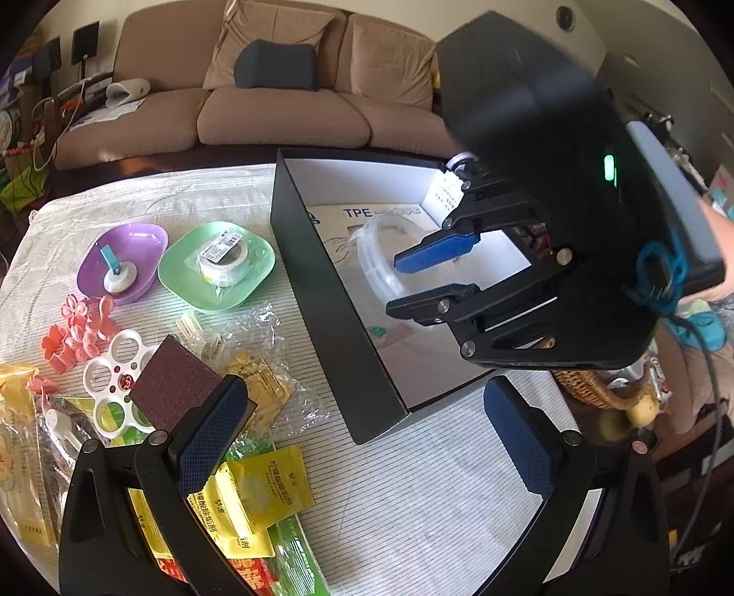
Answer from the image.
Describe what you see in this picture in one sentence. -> A table with a striped cloth holds an open black box, a purple dish, a green dish and a pile of small packets and other items, with black grippers in front and a brown sofa behind.
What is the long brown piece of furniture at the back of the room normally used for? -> Sitting or lounging on
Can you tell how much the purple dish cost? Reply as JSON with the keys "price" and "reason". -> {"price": null, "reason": "The photo doesn't show what the purple dish cost."}
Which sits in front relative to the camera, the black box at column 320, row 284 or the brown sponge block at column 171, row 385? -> The brown sponge block.
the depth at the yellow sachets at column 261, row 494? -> 158 mm.
